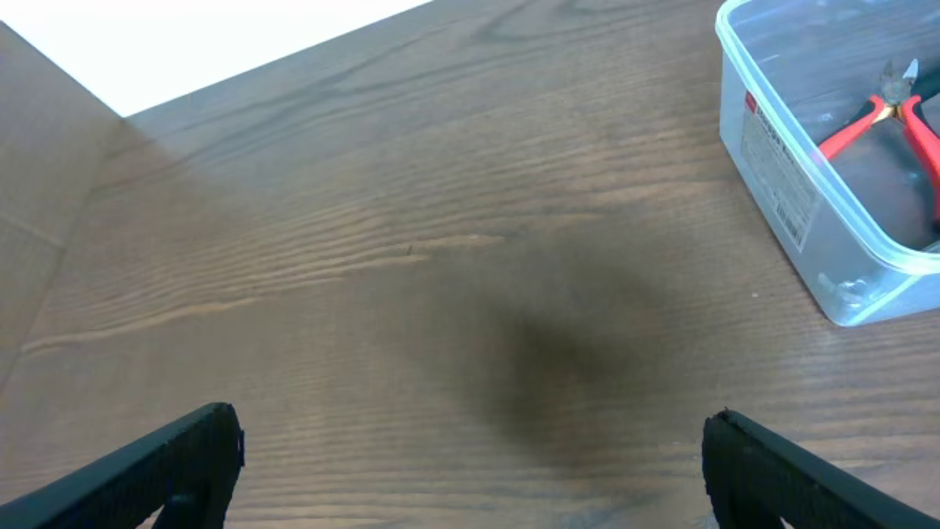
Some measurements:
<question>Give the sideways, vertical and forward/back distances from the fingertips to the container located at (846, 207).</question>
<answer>15.5 centimeters right, 0.8 centimeters up, 11.5 centimeters forward</answer>
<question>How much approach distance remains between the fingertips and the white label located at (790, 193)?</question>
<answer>16.7 centimeters</answer>
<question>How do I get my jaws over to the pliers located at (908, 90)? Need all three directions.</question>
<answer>25.7 centimeters right, 4.2 centimeters up, 22.6 centimeters forward</answer>
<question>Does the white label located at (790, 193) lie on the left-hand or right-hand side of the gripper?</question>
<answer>right</answer>
